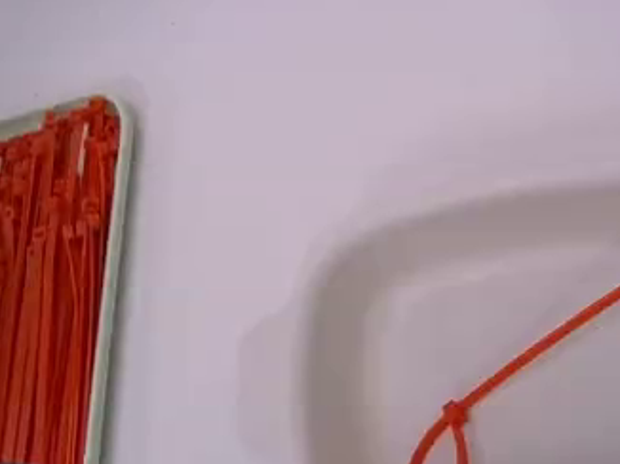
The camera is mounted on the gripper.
For this image, determine the depth of pixel x=103, y=419. (in cm) Digits only.
Answer:
38.8
Depth ordering question: pixel x=575, y=105 in front of pixel x=50, y=206 relative to the camera? (yes/no)
Answer:
Yes.
Work out whether pixel x=592, y=147 or pixel x=101, y=301 is the more distant one.
Answer:
pixel x=101, y=301
